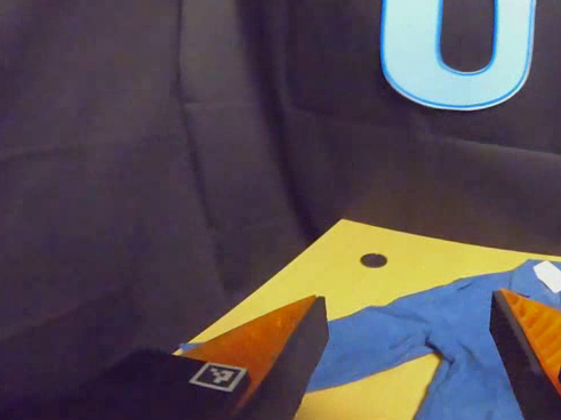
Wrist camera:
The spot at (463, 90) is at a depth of 55.5 centimeters.
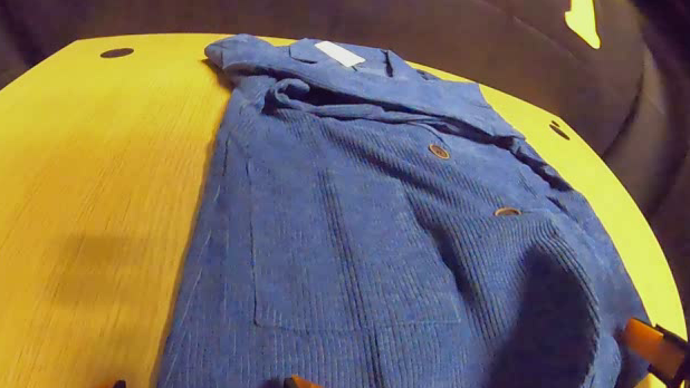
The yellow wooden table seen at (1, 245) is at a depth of 13.3 centimeters.
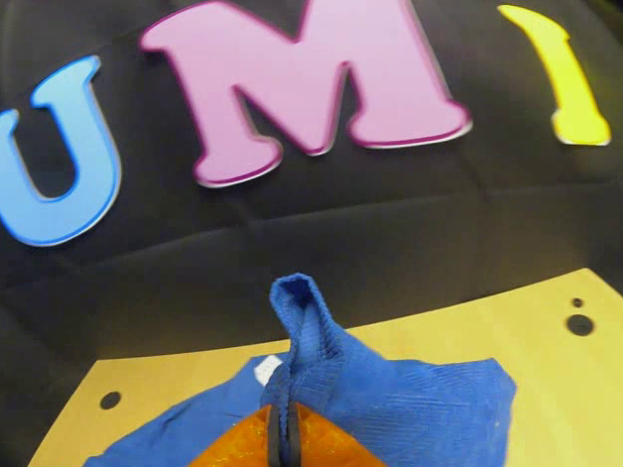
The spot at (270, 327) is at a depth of 53.3 centimeters.
